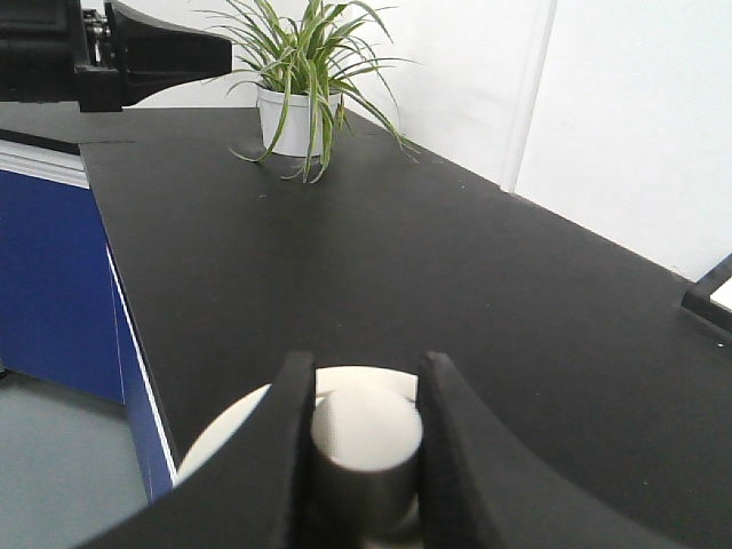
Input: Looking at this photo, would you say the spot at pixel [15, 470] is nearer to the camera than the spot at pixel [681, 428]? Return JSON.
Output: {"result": false}
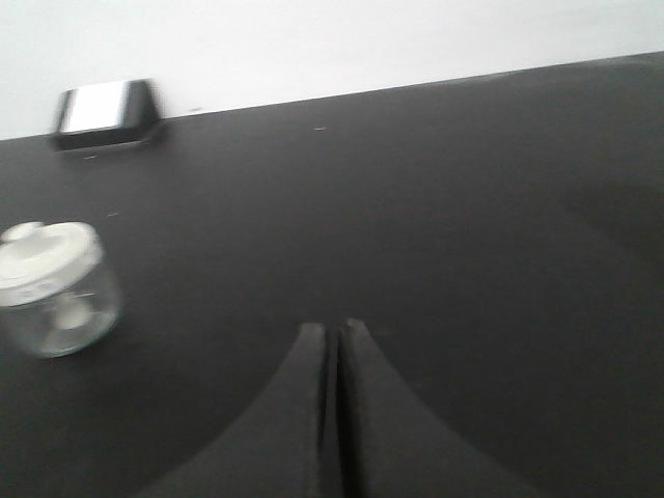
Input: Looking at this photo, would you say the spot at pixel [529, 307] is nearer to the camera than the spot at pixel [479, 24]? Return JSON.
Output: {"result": true}
